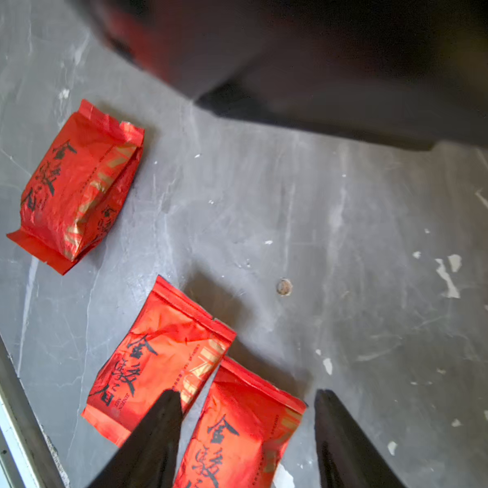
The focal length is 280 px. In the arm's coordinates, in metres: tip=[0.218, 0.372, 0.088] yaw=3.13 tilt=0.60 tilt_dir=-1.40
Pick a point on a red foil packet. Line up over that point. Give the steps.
Red foil packet: pixel (252, 415)
Spot straight below the gripper: (260, 349)
Offset right in the image ≈ -0.004 m
Offset up in the image ≈ -0.031 m
Image right, in the arm's axes = (cos(yaw), sin(yaw)) = (cos(3.13), sin(3.13)) = (-1.000, 0.012)
Image up, in the arm's axes = (-sin(yaw), cos(yaw)) = (-0.012, -1.000)
Move = offset right * image right + offset up * image up = -0.004 * (-1.000, 0.012) + (-0.031) * (-0.012, -1.000) = (0.004, 0.031) m
Goal = tip + move = (0.218, 0.372) + (0.004, 0.031) = (0.222, 0.403) m
Distance to move = sqrt(0.004^2 + 0.031^2) = 0.031 m
Lined up to begin with (within 0.02 m)? 0.031 >= 0.02, so no
